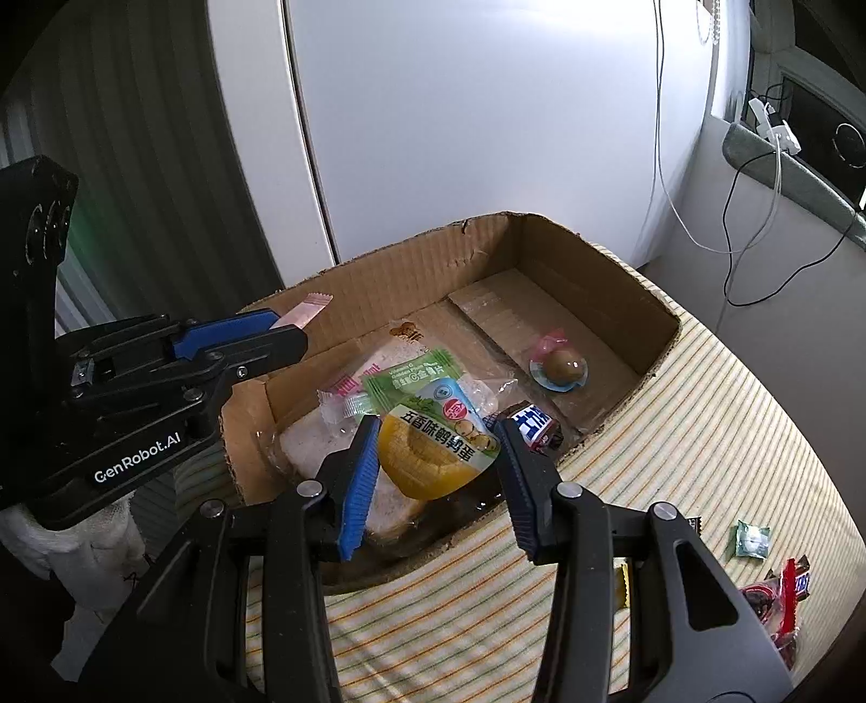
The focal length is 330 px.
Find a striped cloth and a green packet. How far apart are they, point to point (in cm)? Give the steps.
Striped cloth: pixel (702, 440), depth ≈ 17.7 cm
Green packet: pixel (404, 379), depth ≈ 16.1 cm
Gap across the image ≈ 21.6 cm
Depth gap = 17.7 − 16.1 = 1.6 cm
Straight-line distance = √(gap across the image² + depth gap²) = √(21.6² + 1.6²) = 21.7 cm
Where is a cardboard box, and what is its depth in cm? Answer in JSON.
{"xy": [506, 277], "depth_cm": 28.8}
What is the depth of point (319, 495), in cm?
7.4
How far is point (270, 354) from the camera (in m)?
0.13
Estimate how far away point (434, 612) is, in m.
0.13
